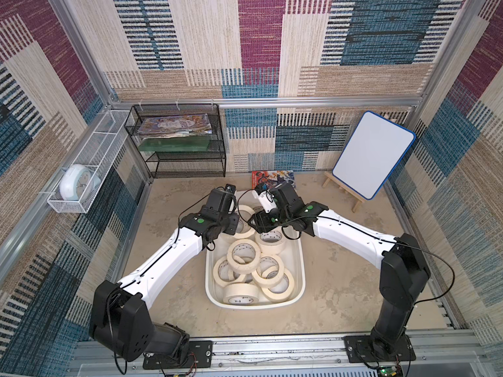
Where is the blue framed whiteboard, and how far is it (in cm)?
(375, 144), 87.7 cm
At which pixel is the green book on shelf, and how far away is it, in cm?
(190, 143), 102.9 cm
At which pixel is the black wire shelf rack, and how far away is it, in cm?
(188, 138), 83.1 cm
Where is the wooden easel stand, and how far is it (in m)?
(337, 182), 1.092 m
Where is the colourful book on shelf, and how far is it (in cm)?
(192, 124), 87.2 cm
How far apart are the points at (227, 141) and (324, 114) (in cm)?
44.0
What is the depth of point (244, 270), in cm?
81.4
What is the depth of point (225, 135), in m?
1.111
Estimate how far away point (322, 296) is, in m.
0.859
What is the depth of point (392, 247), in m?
0.494
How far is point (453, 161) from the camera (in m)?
0.848
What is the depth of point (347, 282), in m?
0.892
